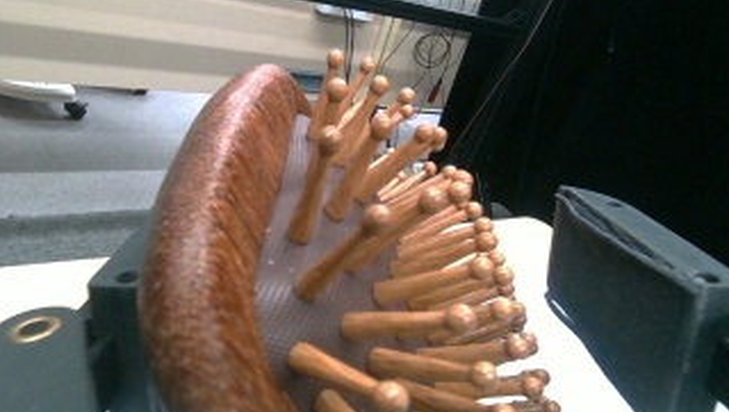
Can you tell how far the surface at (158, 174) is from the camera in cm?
148 cm
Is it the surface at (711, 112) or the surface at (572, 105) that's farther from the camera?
the surface at (572, 105)
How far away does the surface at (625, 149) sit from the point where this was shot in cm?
130 cm
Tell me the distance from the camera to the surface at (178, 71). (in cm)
124 cm
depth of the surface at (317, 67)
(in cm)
142 cm
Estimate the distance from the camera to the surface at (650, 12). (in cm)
122 cm
